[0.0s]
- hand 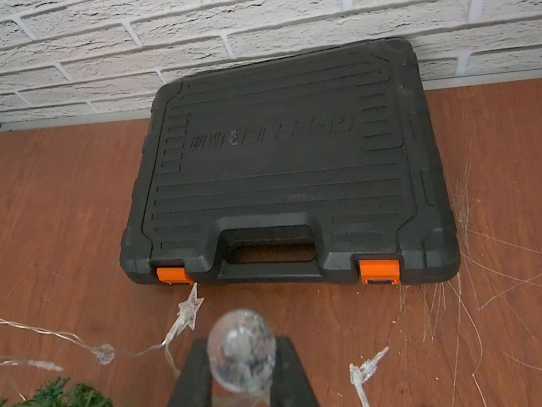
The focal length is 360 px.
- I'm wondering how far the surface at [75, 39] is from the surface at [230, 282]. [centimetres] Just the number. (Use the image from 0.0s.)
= 38.9
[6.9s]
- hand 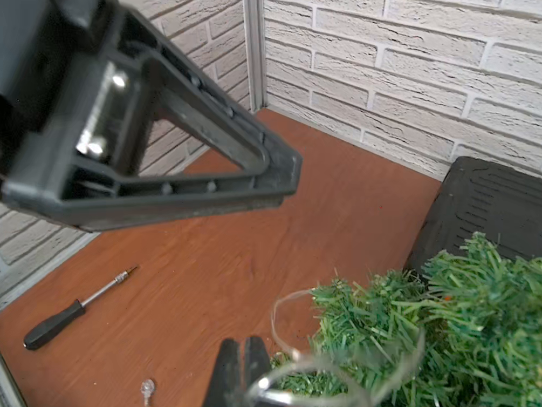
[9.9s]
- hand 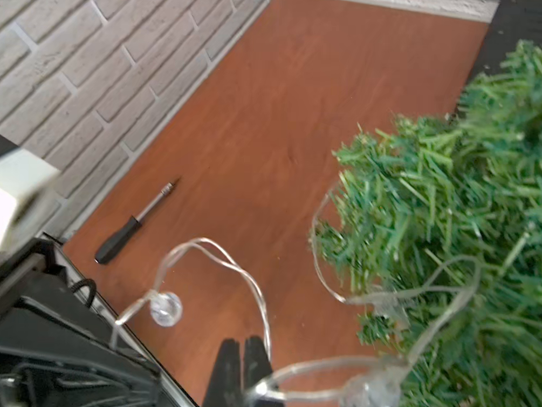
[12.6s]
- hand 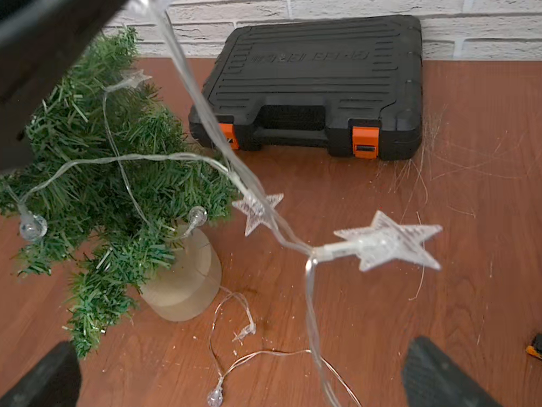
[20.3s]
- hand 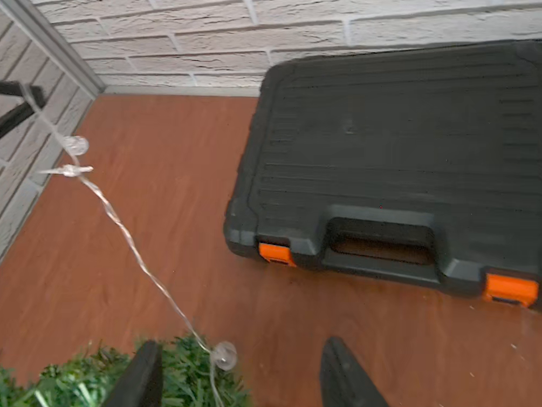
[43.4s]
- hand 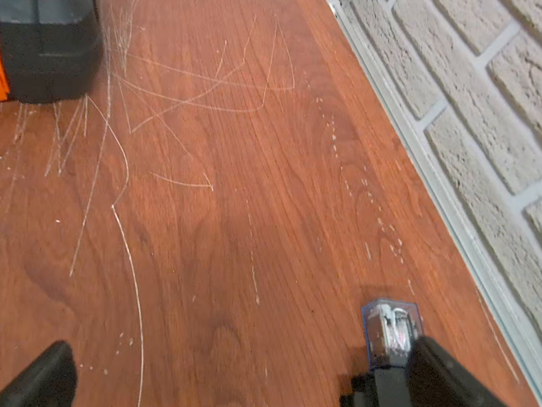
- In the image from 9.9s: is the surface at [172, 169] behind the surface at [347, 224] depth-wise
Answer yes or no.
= Yes.
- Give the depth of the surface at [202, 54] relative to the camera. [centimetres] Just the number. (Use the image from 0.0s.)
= 47.5
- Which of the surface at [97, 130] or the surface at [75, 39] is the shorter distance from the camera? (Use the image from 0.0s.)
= surface at [75, 39]
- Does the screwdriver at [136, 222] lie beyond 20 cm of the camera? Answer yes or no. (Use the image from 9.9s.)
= Yes.
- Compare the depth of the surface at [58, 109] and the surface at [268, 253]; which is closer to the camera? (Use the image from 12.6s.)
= surface at [58, 109]
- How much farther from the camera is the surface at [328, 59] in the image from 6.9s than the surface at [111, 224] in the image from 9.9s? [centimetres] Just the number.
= 15.3
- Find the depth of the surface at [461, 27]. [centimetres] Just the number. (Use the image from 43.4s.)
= 32.5
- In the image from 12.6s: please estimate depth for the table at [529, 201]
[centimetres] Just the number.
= 48.9
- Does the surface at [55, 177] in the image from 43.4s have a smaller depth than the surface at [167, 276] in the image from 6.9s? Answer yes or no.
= Yes.
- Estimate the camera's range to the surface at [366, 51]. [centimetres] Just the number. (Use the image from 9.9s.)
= 65.0
